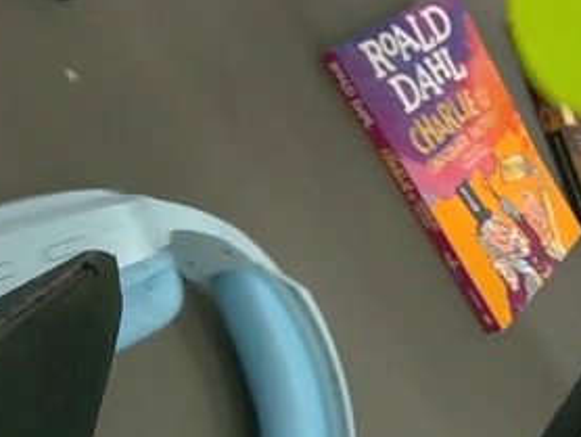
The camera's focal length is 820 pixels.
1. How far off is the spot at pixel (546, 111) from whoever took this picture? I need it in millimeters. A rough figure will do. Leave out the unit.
613
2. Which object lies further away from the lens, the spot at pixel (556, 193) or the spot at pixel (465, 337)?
spot at pixel (556, 193)
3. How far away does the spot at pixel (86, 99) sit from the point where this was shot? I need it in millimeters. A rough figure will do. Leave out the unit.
369
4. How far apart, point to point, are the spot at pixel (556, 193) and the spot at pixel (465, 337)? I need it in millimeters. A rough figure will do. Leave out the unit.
147
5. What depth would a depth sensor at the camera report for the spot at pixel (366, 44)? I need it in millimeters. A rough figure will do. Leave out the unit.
487
